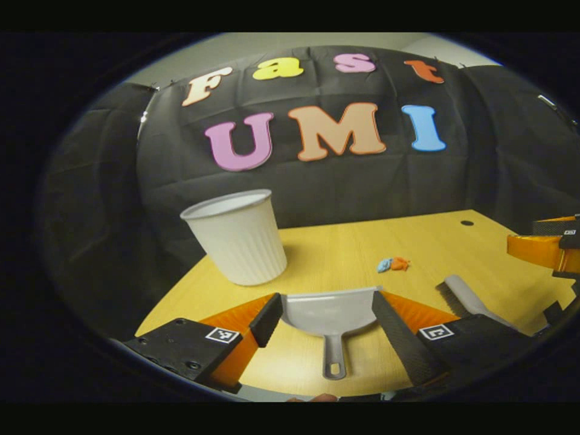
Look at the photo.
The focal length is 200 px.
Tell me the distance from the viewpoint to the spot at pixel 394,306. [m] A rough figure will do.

0.10 m

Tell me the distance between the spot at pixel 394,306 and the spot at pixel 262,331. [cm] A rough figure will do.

9 cm

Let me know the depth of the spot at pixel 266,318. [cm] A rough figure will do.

11 cm

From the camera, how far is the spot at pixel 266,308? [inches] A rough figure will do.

5 in

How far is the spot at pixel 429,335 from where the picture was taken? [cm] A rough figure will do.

5 cm

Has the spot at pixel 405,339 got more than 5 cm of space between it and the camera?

Yep

